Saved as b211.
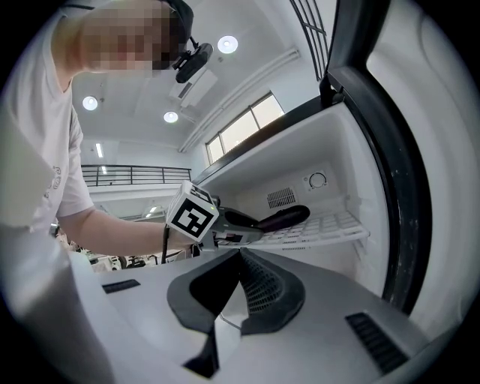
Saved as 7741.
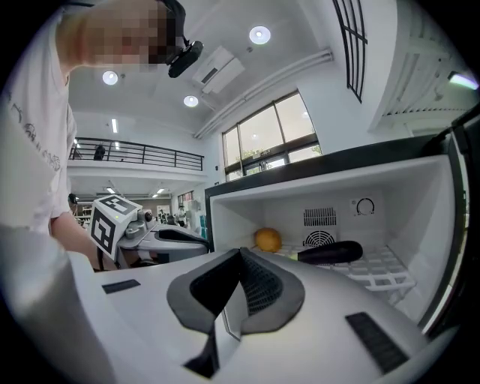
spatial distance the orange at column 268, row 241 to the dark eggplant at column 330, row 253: 0.14 m
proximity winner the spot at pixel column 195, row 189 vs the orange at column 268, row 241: The orange at column 268, row 241
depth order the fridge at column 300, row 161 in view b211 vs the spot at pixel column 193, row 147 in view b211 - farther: The spot at pixel column 193, row 147 in view b211
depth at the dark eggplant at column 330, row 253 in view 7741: 0.16 m
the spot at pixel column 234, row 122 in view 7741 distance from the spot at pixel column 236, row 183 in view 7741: 4.90 m
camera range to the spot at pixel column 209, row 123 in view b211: 3.85 m
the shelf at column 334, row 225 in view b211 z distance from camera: 0.18 m
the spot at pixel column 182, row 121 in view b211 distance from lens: 3.97 m
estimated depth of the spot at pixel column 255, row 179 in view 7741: 0.16 m
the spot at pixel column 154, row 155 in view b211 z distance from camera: 3.82 m
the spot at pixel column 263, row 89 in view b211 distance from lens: 2.96 m
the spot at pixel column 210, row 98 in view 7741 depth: 3.52 m
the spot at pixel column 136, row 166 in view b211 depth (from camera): 3.21 m
